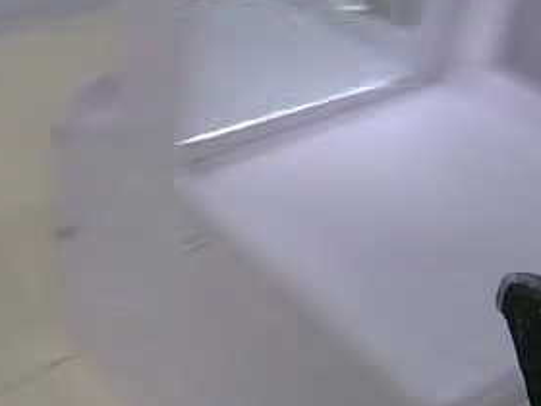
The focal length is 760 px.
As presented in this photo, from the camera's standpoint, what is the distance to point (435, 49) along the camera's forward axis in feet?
1.10

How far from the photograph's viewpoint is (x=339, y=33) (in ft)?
1.12

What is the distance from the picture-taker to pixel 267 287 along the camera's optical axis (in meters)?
0.22

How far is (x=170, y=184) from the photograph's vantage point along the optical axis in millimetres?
244

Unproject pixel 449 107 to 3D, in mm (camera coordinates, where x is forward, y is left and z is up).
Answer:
(320, -70, 38)

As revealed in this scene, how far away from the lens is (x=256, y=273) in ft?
0.72

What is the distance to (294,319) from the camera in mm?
211

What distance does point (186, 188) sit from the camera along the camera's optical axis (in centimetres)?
24.0

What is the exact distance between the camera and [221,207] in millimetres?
236

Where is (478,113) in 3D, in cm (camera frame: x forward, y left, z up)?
(31.7, -8.1, 3.6)

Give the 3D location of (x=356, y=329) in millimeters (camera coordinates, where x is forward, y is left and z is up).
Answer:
(198, -21, -32)

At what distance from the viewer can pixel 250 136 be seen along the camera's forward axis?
0.28 m
